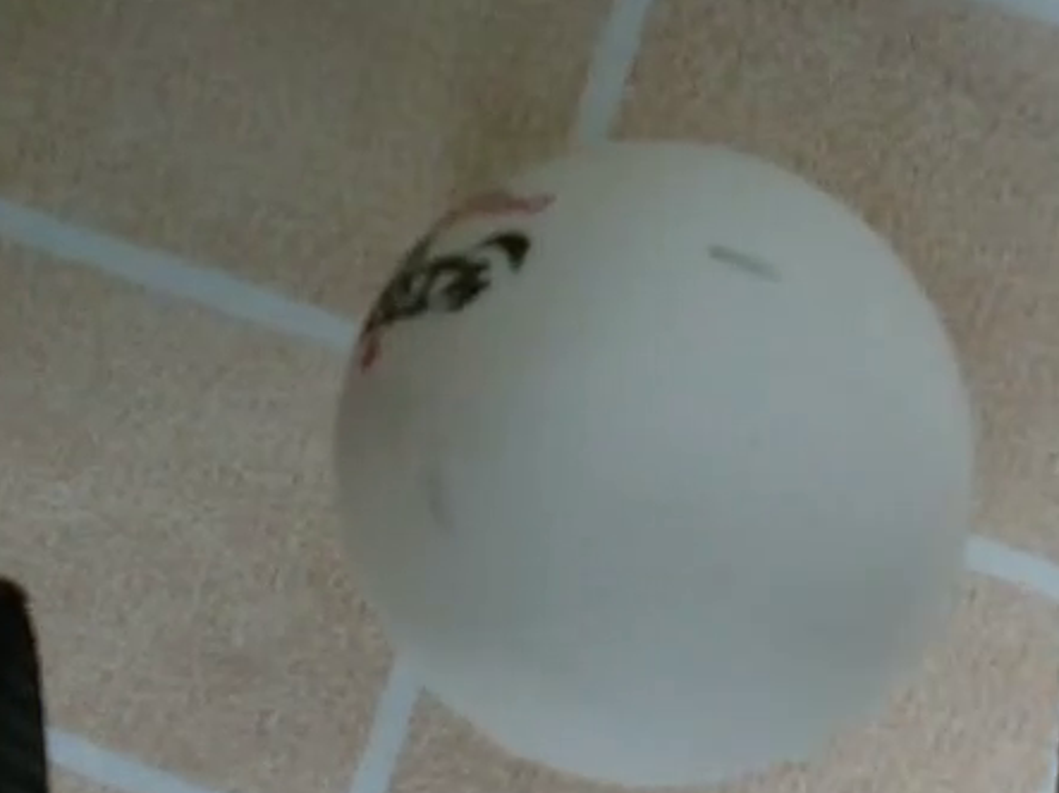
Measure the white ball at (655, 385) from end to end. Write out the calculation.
Physical size: about 3.8 cm
Opposite edges: (655, 144), (655, 784)
Size in pixels = 784 - 144 = 640 px
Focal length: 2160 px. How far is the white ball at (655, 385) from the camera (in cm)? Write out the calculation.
Depth = focal length * physical size / size in pixels = 2160 * 3.8 / 640 = 12.8 cm
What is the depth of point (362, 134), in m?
0.157
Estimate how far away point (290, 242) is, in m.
0.159
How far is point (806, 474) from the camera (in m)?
0.120
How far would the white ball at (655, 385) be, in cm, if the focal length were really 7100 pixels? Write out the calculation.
Depth = focal length * physical size / size in pixels = 7100 * 3.8 / 640 = 42.2 cm
